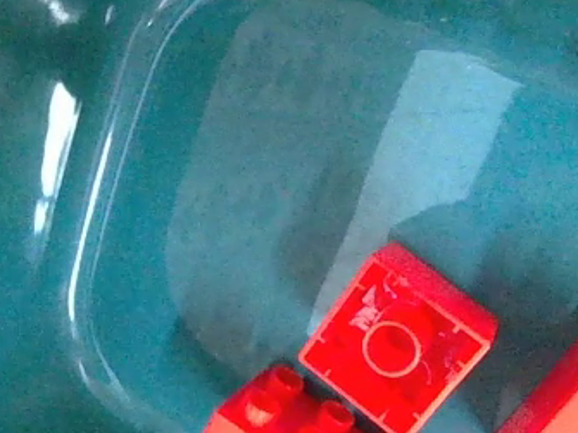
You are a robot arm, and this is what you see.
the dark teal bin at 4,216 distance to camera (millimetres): 171
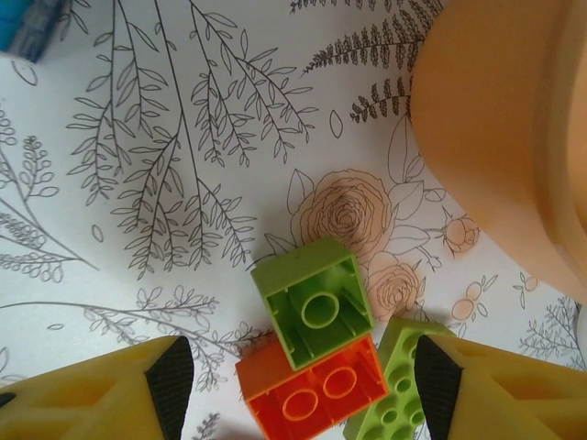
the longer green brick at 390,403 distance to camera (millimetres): 155
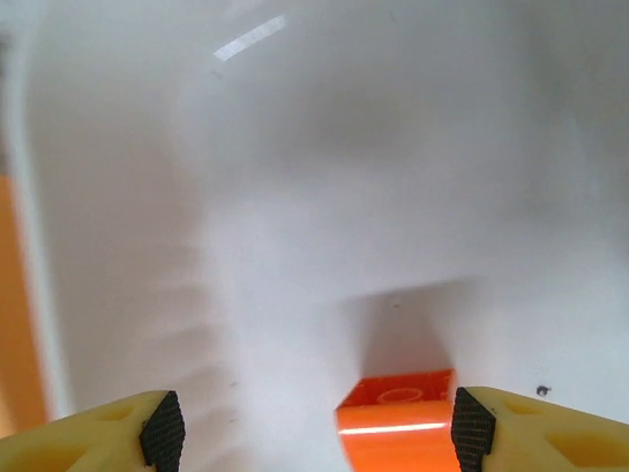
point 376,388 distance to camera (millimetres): 143
